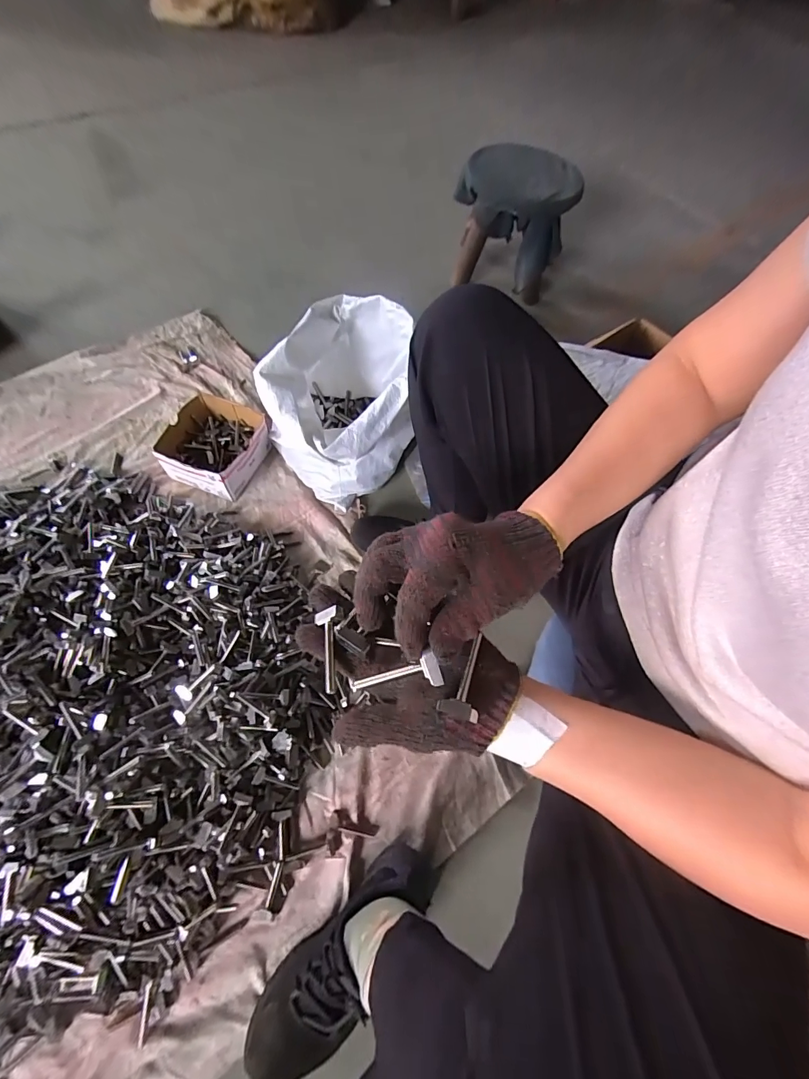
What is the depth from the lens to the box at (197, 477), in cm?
73.9
